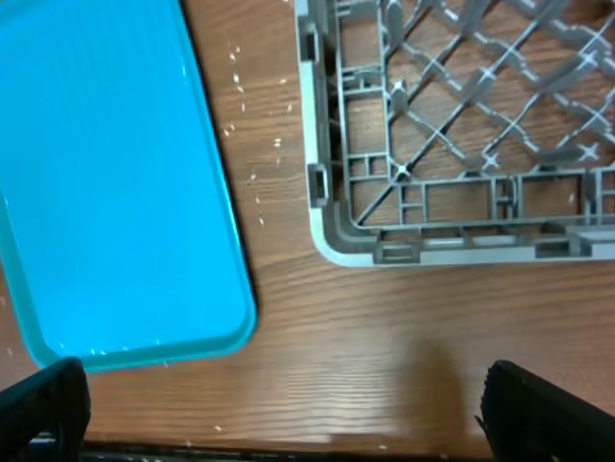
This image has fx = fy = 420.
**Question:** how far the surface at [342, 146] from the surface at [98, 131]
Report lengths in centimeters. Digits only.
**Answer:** 26.5

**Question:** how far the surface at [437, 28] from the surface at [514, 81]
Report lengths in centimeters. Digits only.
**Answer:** 7.2

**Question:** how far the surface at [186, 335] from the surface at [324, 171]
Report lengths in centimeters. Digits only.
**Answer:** 25.2

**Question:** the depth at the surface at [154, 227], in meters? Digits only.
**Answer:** 0.425

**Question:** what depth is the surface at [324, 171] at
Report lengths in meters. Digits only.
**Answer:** 0.285

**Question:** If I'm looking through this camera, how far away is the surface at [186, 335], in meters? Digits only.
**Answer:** 0.431

